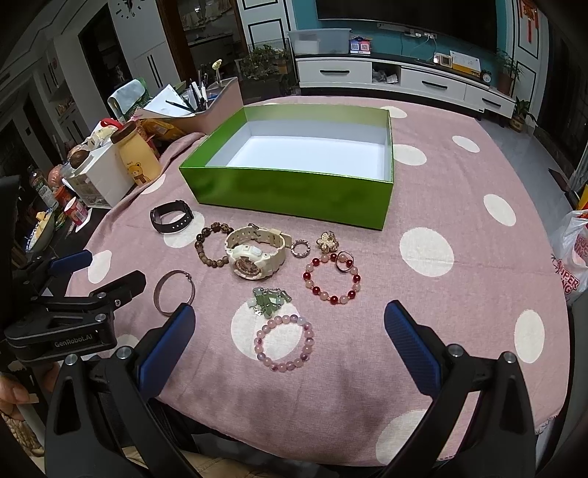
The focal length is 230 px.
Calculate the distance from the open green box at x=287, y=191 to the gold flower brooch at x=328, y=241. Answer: 73 millimeters.
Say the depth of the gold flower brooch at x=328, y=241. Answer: 246 millimeters.
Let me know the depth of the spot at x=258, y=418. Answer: 155 millimeters.
